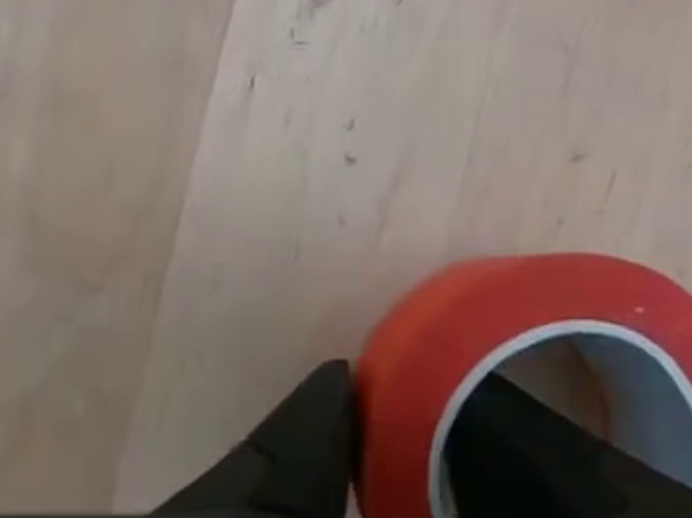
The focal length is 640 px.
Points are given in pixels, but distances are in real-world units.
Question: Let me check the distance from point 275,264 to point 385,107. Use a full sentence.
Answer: The actual distance between point 275,264 and point 385,107 is close to 0.034 meters.

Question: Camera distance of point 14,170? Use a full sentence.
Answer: From where the picture was taken, point 14,170 is about 0.103 meters away.

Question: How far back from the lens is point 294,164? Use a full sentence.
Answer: Point 294,164 is at a depth of 0.111 meters.

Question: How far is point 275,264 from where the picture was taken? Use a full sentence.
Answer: The camera sees point 275,264 at a depth of 0.110 meters.

